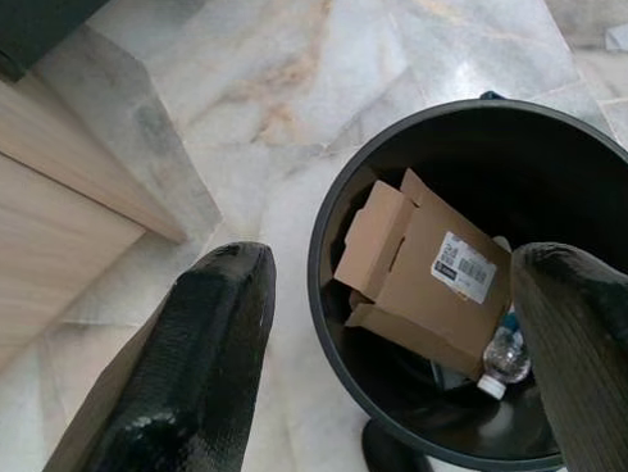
Prompt: For this image, determine the depth of the spot at x=321, y=135. Use mm. Answer in JSON.
Response: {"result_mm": 761}

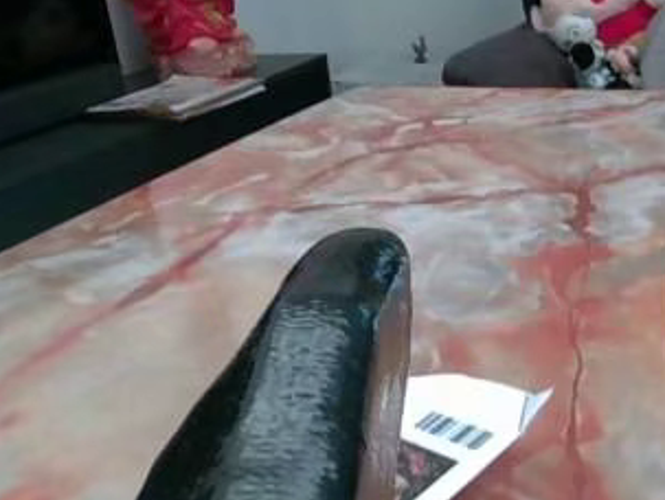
Prompt: For this image, determine the depth of the spot at x=442, y=455. Use mm. Answer in JSON.
Response: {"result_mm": 280}

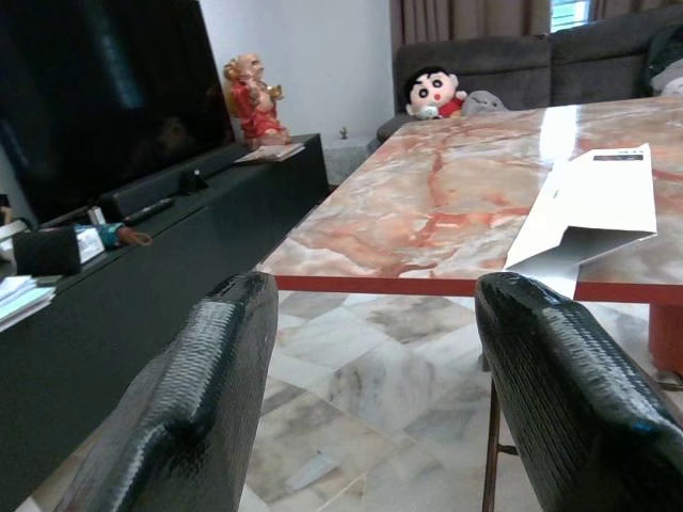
Prompt: For this image, determine the depth of the spot at x=646, y=168. Use mm. Answer in JSON.
Response: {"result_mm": 454}

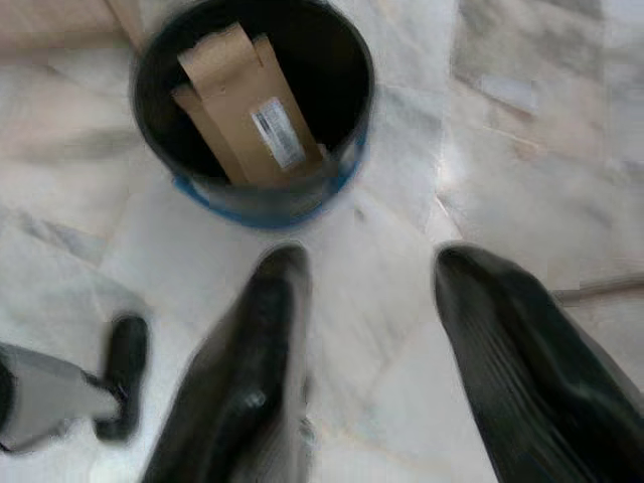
Prompt: For this image, determine the depth of the spot at x=76, y=354. Use mm. Answer in JSON.
Response: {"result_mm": 663}

